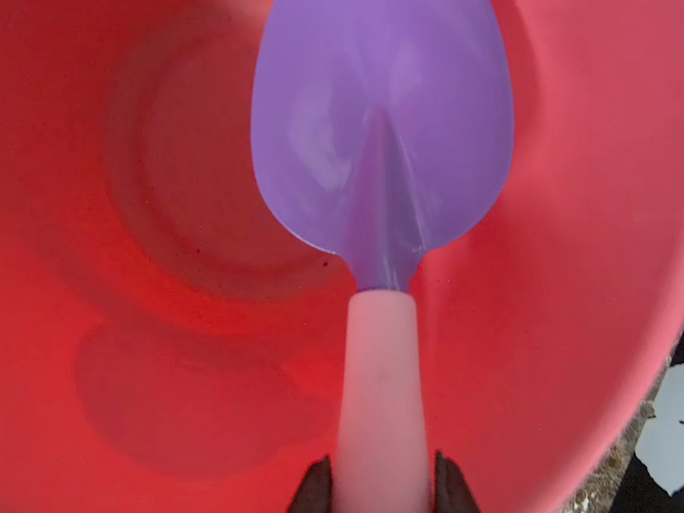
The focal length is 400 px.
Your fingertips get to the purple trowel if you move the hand 0 centimetres right, 8 centimetres up and 6 centimetres forward.
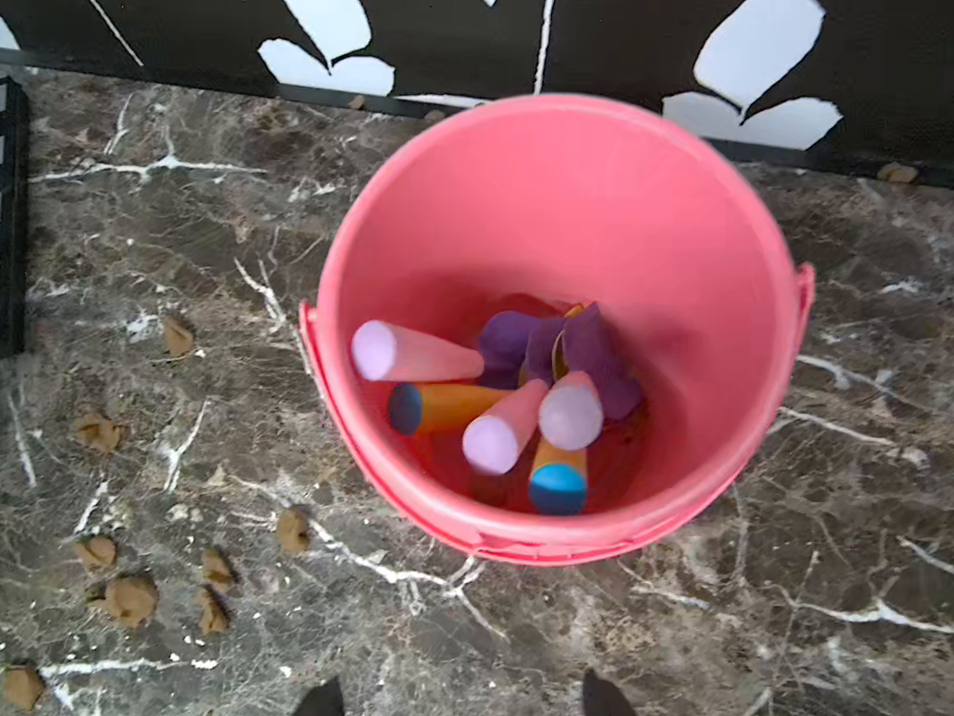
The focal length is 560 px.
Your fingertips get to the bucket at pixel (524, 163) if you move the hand 4 centimetres right, 6 centimetres up and 25 centimetres forward.
